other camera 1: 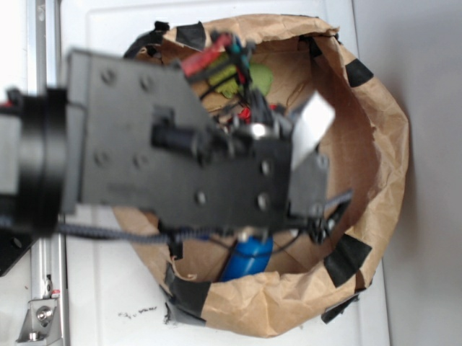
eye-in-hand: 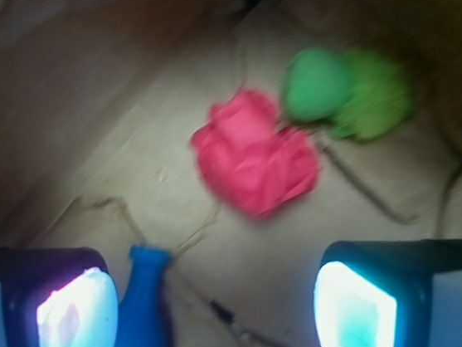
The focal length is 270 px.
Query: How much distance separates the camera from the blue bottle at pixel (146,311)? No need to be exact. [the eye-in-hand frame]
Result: The blue bottle at pixel (146,311) lies at roughly 113 mm from the camera.
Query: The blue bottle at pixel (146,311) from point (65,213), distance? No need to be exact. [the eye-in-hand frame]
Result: Between the blue bottle at pixel (146,311) and point (65,213), the distance is 66 mm.
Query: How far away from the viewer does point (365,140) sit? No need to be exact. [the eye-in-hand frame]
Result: The distance from the camera to point (365,140) is 153 mm.
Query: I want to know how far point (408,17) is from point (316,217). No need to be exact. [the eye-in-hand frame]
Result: Between point (408,17) and point (316,217), the distance is 107 mm.
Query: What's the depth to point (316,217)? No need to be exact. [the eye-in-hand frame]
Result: The camera is separated from point (316,217) by 147 mm.
